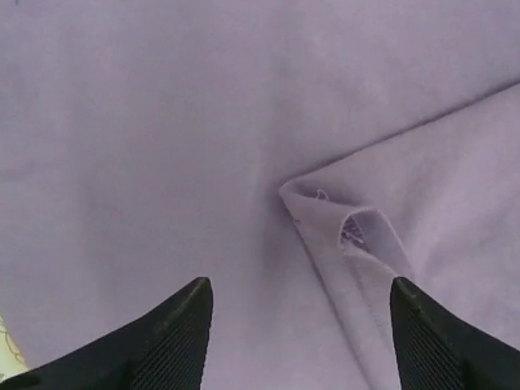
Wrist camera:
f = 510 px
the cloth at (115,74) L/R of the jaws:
left
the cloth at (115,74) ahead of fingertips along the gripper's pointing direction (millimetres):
82
